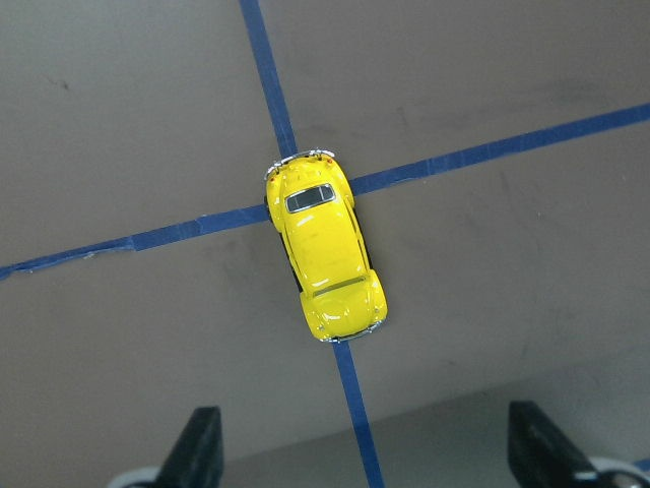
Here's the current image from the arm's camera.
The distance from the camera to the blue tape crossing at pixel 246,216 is twenty-eight centimetres.
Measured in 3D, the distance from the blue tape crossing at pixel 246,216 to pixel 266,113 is six centimetres.
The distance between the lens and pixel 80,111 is twenty-six centimetres.
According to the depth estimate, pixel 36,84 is twenty-six centimetres from the camera.
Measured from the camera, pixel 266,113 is twenty-seven centimetres away.
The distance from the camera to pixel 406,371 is thirty centimetres.
